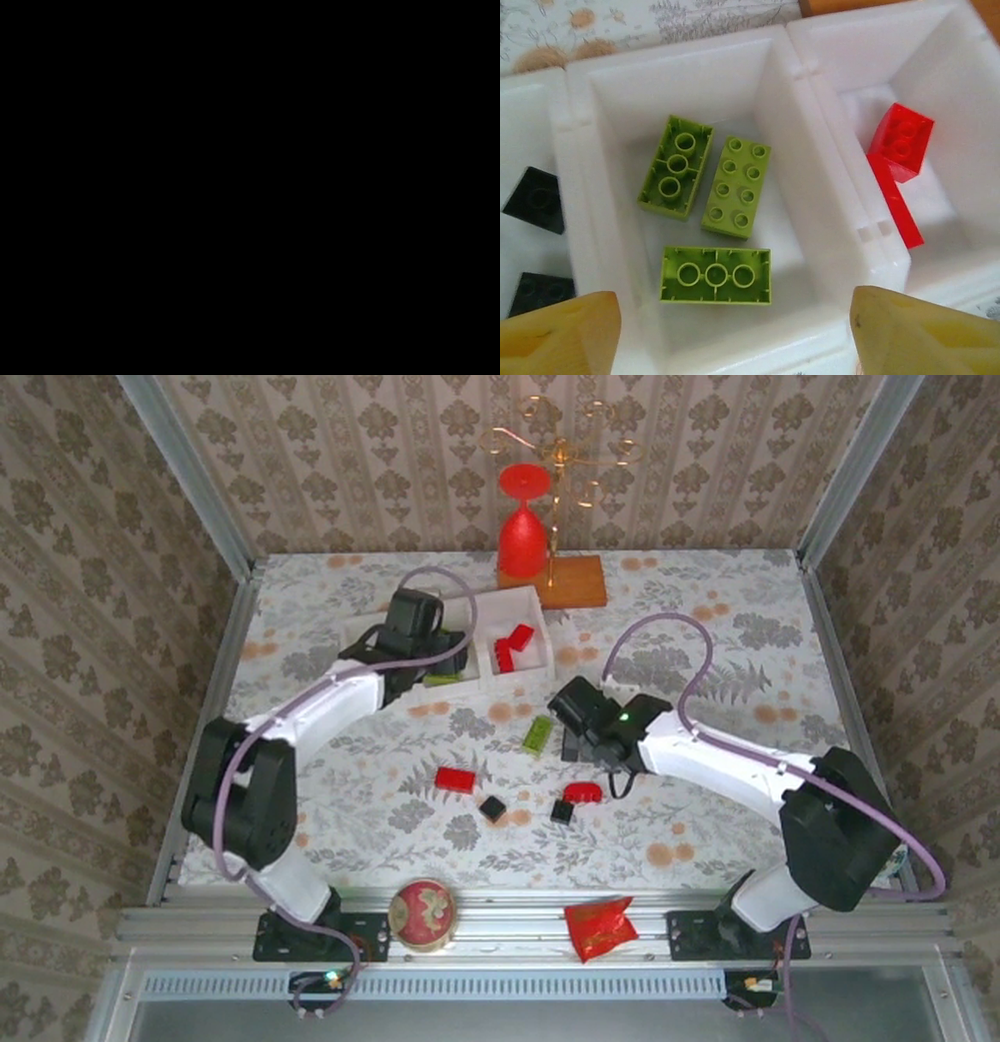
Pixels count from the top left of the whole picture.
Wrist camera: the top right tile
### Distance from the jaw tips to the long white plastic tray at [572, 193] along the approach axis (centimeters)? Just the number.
6.2

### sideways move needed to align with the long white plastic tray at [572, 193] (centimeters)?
left 7.2

